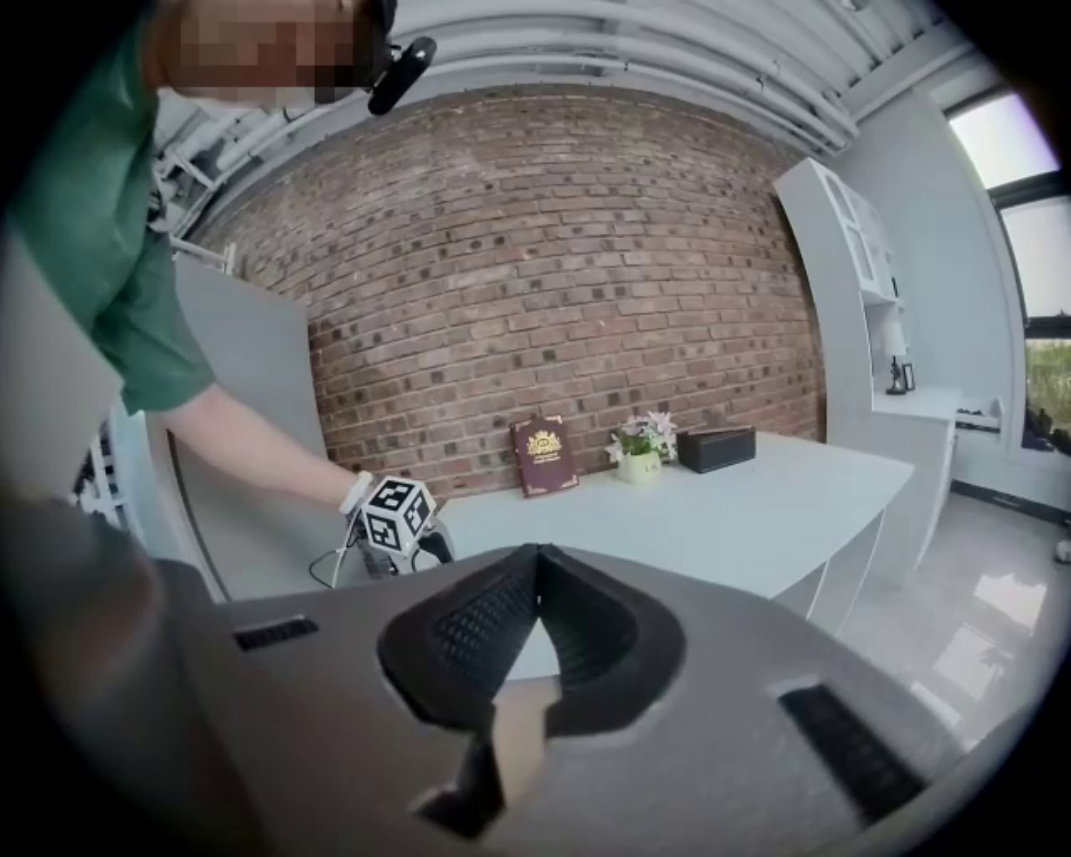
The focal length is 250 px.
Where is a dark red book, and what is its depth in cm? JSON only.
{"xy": [541, 442], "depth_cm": 73.3}
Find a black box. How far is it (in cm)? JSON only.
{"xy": [705, 451], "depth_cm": 60.4}
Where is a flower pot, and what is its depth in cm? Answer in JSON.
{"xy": [633, 469], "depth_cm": 66.3}
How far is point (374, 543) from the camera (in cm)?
30.2
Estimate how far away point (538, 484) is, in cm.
69.3
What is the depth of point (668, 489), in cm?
58.8
